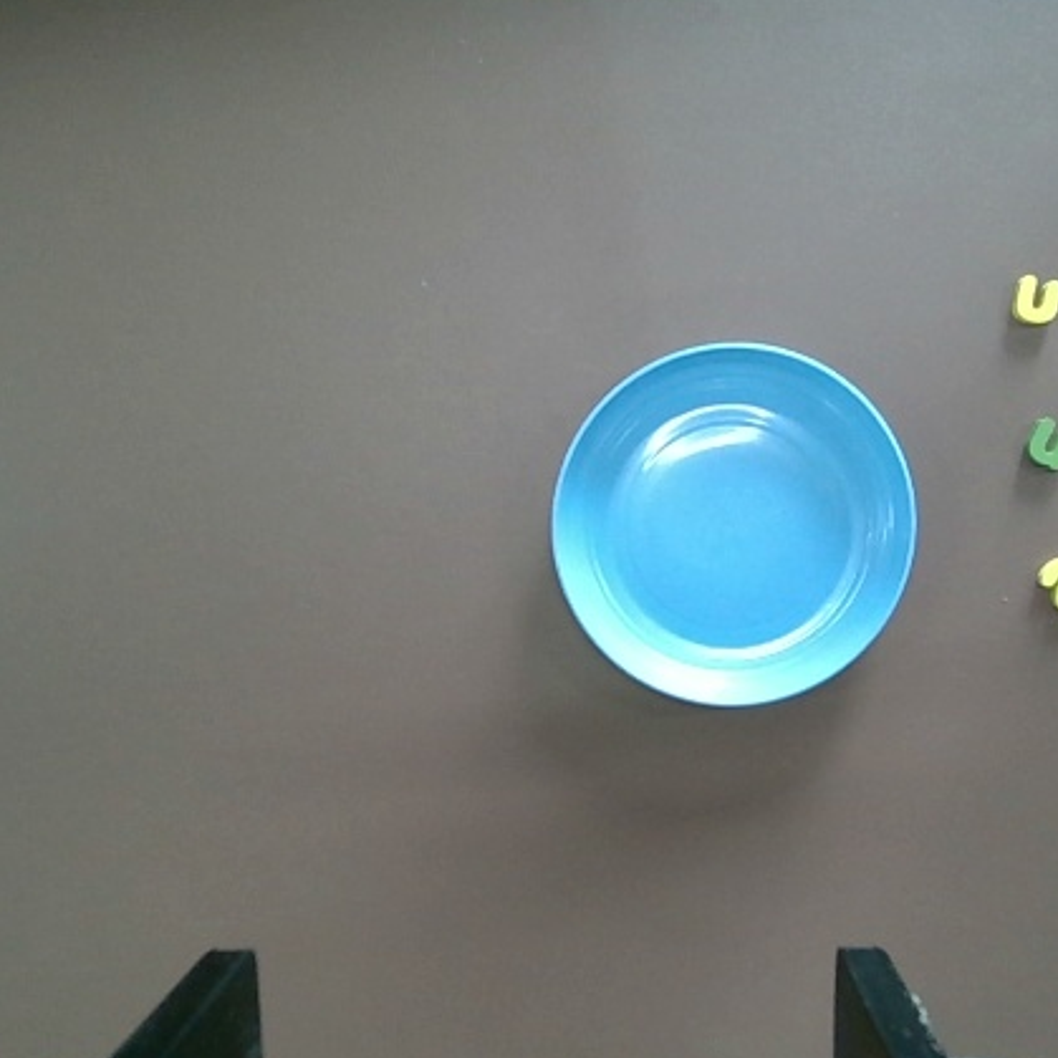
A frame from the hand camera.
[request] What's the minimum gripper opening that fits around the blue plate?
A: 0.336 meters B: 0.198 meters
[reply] B
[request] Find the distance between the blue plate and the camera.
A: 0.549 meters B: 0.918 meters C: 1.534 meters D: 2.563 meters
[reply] A
